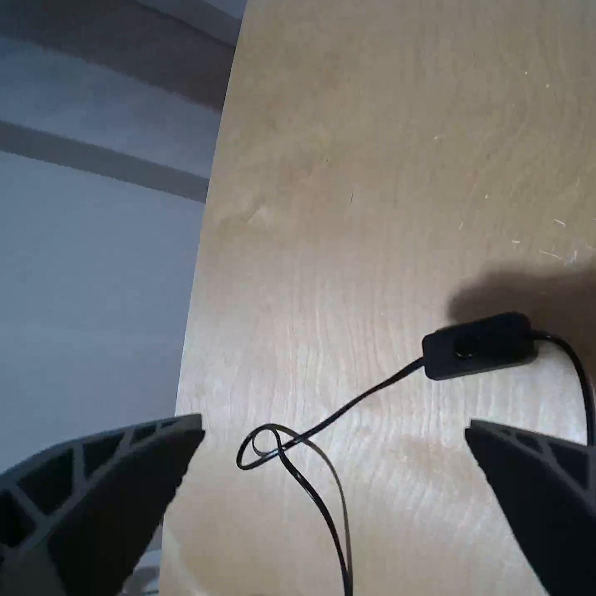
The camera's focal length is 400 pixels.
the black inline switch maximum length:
0.059 m.
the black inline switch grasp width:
0.026 m.
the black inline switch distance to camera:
0.197 m.
